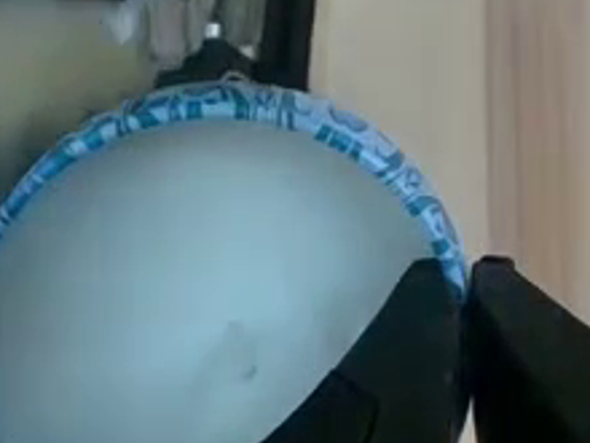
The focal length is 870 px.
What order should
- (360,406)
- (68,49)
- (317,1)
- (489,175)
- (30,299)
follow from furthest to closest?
1. (68,49)
2. (317,1)
3. (489,175)
4. (30,299)
5. (360,406)

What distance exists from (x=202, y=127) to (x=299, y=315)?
25mm

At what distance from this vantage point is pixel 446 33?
11.36 inches

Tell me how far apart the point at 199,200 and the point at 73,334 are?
2.1cm

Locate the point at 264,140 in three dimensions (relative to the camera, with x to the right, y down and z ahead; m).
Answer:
(-0.003, -0.010, 0.105)

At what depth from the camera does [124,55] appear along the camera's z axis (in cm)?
64.3

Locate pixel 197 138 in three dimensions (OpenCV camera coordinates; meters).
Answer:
(-0.011, -0.010, 0.104)

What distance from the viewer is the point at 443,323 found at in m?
0.087

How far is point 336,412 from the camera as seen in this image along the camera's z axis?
0.070 m

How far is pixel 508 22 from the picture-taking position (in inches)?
11.03

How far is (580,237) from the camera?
0.830 feet

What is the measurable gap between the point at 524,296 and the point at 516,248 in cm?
17.4

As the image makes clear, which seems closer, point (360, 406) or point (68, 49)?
point (360, 406)

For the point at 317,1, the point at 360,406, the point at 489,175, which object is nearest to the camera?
the point at 360,406

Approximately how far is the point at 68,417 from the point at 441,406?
0.054m

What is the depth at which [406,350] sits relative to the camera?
80mm

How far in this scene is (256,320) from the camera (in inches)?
4.26

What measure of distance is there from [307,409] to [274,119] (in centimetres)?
4.3

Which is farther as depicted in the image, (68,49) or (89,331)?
(68,49)

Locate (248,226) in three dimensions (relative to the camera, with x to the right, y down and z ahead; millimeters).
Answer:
(-5, 1, 107)

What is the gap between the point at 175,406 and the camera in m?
0.109

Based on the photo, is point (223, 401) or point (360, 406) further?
point (223, 401)

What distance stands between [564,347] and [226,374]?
44 millimetres
